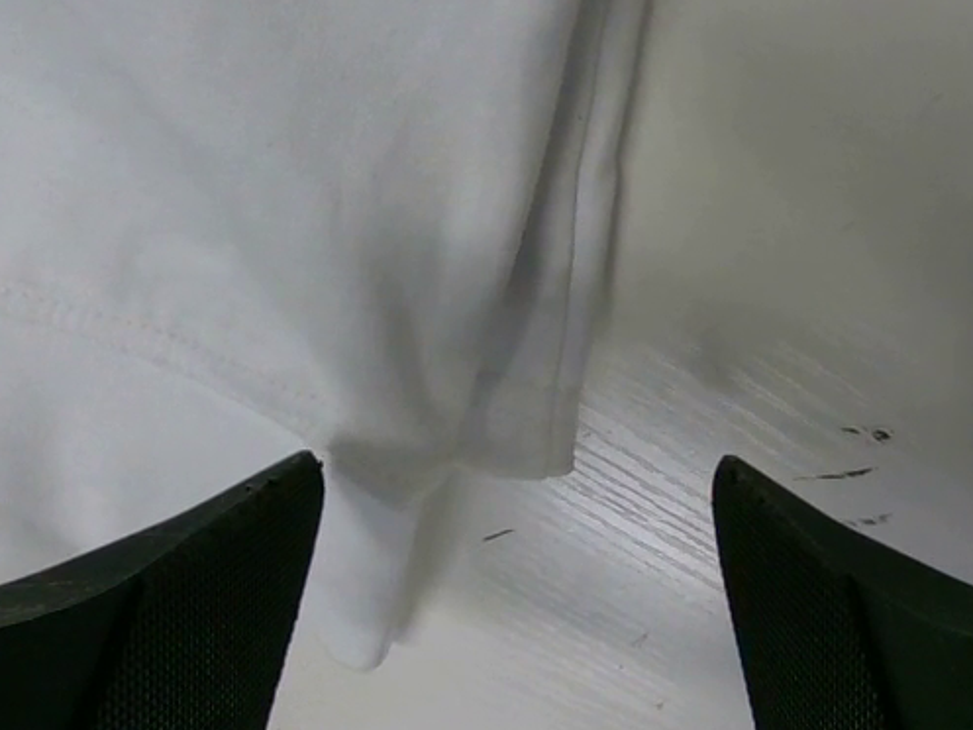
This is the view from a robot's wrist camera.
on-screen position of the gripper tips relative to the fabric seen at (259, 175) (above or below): below
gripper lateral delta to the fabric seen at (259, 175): left by 4.9 centimeters
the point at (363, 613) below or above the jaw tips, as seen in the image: below
